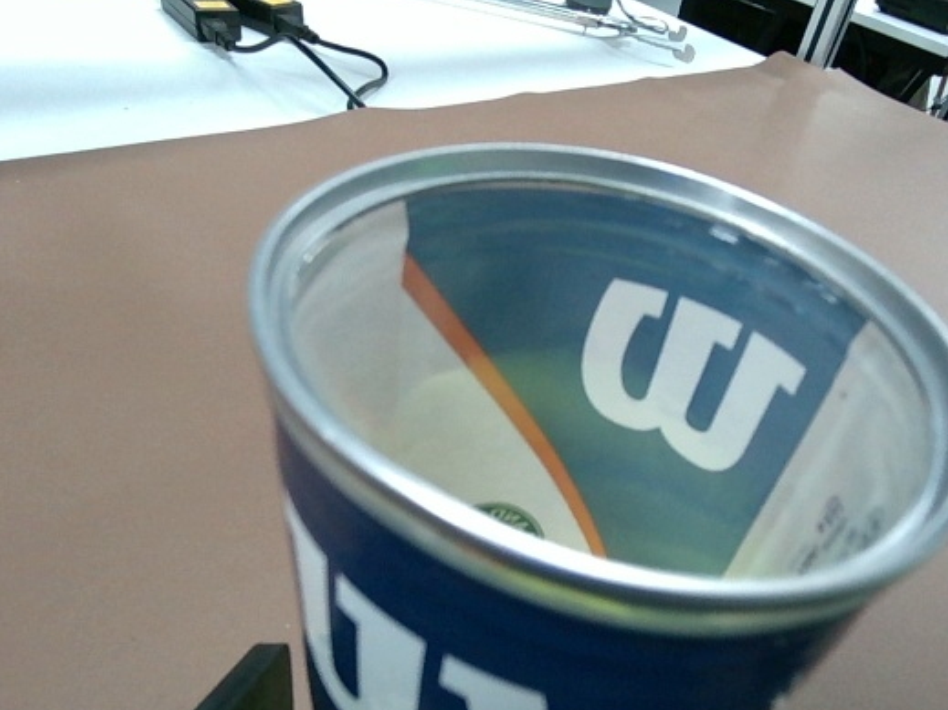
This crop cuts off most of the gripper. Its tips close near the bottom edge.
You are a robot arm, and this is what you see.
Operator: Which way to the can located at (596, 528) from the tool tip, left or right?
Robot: right
